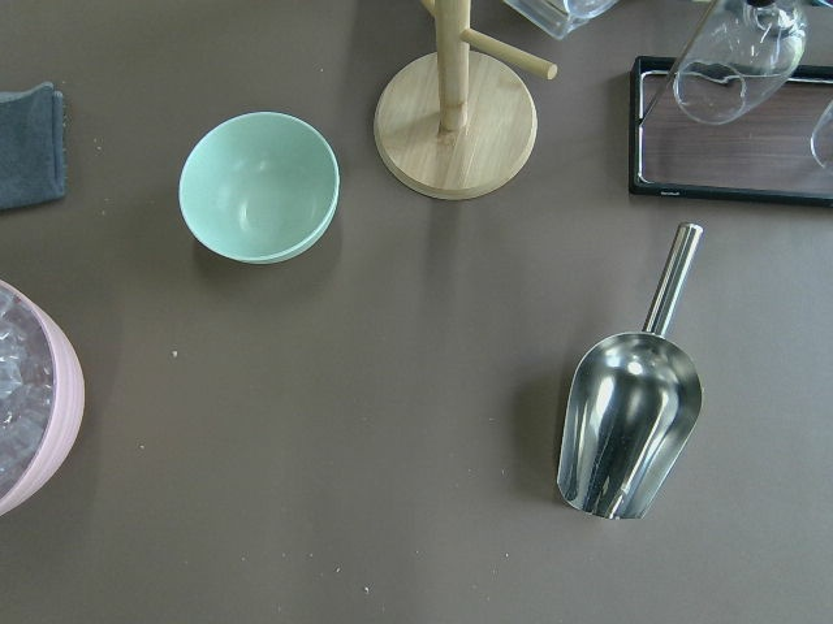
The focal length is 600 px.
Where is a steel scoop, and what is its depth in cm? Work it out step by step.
Pixel: (634, 390)
Opposite edges: (605, 517), (677, 230)
Size in the image = √((677 - 605)² + (517 - 230)²) = 296 px
Real size ≈ 23.0 cm
Depth = focal length · real size / size in the image = 600 · 23.0 / 296 = 46.6 cm
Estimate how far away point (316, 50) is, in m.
0.594
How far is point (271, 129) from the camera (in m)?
0.520
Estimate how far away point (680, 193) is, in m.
0.528
